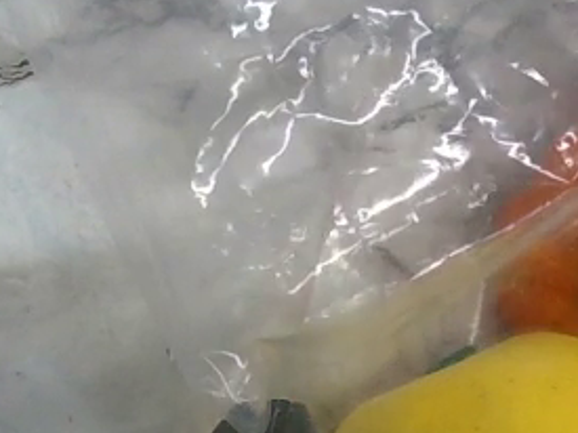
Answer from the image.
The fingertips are 0.024 meters off the table.
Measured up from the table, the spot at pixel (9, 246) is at 0.000 meters.
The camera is 0.149 meters above the table.
